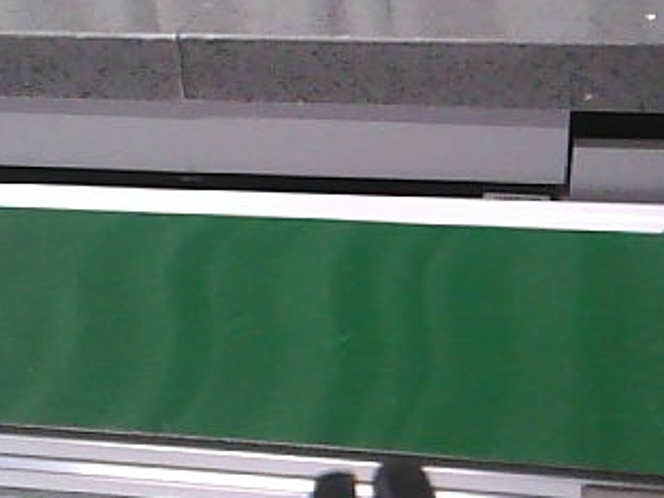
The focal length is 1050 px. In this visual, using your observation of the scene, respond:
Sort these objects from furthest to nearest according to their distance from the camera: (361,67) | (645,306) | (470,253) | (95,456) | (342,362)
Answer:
(361,67), (470,253), (645,306), (342,362), (95,456)

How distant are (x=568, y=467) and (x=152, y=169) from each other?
16.31 inches

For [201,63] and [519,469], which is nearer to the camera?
[519,469]

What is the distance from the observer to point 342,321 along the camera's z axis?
0.368 m

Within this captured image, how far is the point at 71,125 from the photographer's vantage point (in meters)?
0.644

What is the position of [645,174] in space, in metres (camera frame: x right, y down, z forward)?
(0.182, -0.043, 0.608)

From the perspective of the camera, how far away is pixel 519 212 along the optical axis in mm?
606

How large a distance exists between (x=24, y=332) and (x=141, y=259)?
0.060 metres

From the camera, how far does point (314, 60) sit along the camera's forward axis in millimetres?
593

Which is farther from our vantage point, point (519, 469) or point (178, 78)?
point (178, 78)

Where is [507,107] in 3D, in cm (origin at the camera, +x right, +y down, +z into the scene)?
(9.8, -7.9, 58.8)

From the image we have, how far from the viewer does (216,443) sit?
311 mm

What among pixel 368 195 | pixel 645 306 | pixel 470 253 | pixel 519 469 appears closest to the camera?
pixel 519 469

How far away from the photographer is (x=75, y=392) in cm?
33.6

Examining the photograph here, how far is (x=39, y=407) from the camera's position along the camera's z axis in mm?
330

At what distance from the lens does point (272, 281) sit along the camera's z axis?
0.396 m

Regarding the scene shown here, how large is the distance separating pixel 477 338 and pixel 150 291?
123mm

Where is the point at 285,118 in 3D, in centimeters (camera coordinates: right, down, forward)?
(-2.8, -7.7, 62.1)

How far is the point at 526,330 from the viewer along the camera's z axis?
357 mm

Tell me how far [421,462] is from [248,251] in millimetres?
146

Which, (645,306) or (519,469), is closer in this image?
(519,469)

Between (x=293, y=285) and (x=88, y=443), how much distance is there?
0.105 m

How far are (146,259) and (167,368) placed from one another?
0.078 metres
